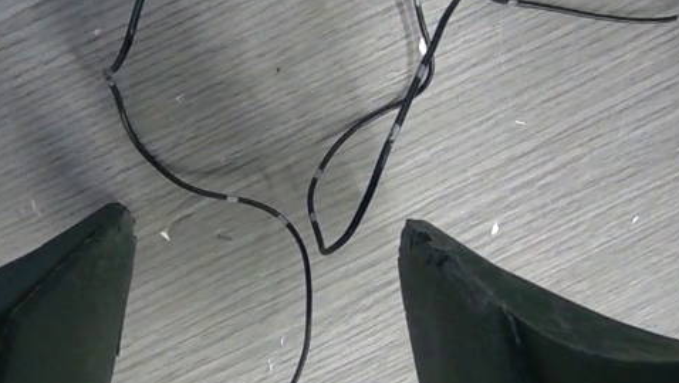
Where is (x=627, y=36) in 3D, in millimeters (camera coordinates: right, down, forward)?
(77, -42, 170)

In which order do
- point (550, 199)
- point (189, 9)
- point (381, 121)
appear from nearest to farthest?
point (189, 9) → point (381, 121) → point (550, 199)

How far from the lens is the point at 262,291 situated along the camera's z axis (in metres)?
0.171

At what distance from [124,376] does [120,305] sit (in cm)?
4.5

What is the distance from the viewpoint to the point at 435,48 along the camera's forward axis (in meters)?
0.154

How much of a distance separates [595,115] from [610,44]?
0.066 feet

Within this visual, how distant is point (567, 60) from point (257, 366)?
0.122 meters

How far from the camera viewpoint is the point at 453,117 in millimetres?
165

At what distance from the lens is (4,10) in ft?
0.391

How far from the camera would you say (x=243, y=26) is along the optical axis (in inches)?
5.38

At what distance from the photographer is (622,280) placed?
0.699 ft

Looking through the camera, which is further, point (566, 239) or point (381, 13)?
point (566, 239)

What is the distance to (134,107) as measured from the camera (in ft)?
0.449

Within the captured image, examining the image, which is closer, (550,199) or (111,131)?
(111,131)

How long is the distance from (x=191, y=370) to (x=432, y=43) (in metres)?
0.112

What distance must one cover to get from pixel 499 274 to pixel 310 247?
0.070 metres

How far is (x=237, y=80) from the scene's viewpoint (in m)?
0.142

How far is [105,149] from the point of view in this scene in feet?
0.457

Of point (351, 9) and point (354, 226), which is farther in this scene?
point (354, 226)

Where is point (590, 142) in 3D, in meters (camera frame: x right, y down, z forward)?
(0.071, -0.014, 0.183)

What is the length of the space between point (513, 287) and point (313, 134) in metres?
0.069

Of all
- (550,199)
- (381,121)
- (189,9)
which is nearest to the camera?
(189,9)

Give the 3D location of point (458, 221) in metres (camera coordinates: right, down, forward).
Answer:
(0.033, 0.008, 0.181)
